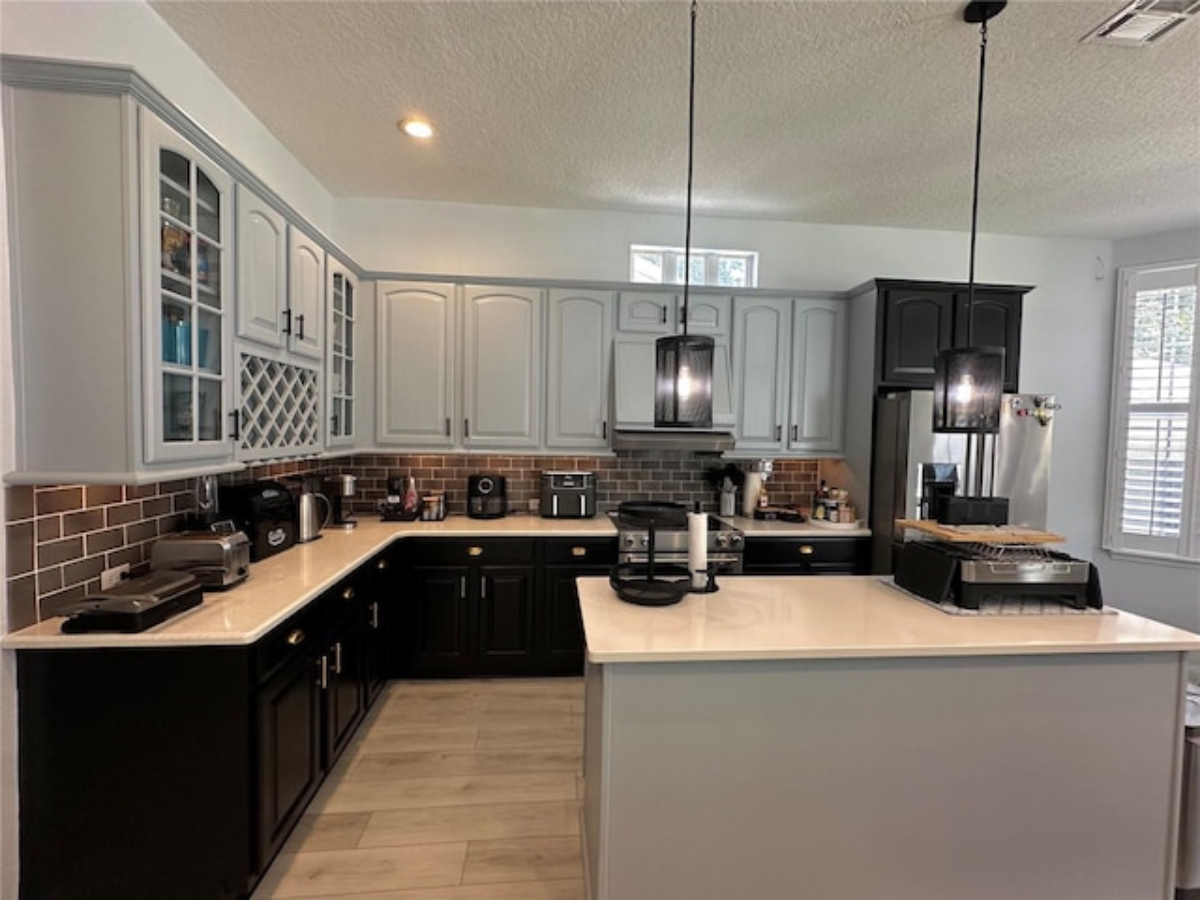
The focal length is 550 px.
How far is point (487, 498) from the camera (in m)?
3.533
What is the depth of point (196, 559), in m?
1.991
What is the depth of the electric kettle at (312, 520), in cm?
285.2
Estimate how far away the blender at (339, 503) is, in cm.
340.0
